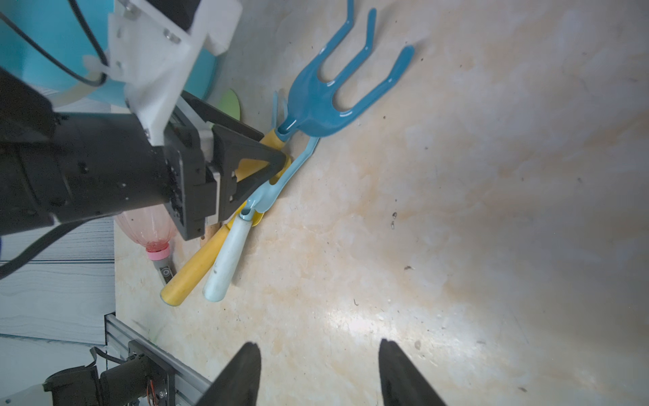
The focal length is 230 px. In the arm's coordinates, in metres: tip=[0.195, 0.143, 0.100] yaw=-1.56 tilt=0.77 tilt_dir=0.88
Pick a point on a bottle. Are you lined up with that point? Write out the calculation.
Bottle: pixel (147, 224)
Going straight down, the gripper lands at: (392, 290)
Gap right in the picture ≈ -0.316 m
Gap up in the picture ≈ 0.036 m
Picture right, in the arm's axes = (cos(yaw), sin(yaw)) = (cos(-1.56), sin(-1.56)) = (0.011, -1.000)
Picture up, in the arm's axes = (-sin(yaw), cos(yaw)) = (1.000, 0.011)
Move = gap right × picture right + gap up × picture up = -0.316 × (0.011, -1.000) + 0.036 × (1.000, 0.011) = (0.033, 0.316) m
New position = tip + move = (0.195, 0.143) + (0.033, 0.316) = (0.228, 0.459) m
Distance to move = √(0.033² + 0.316²) = 0.318 m
Lined up (within 0.02 m)? 0.318 ≥ 0.02, so no
